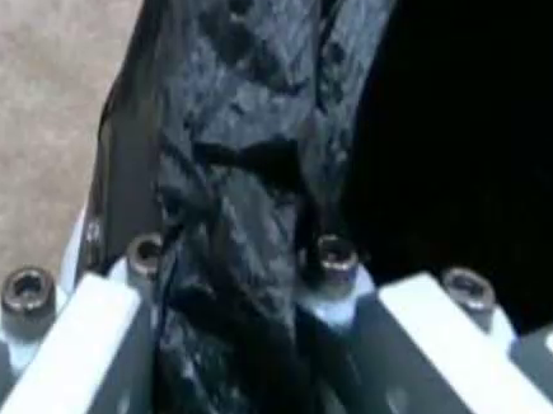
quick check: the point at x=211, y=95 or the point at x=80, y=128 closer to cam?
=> the point at x=211, y=95
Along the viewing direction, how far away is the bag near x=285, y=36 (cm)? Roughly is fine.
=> 11 cm
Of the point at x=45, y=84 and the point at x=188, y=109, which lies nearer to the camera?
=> the point at x=188, y=109
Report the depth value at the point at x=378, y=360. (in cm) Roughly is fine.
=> 10 cm
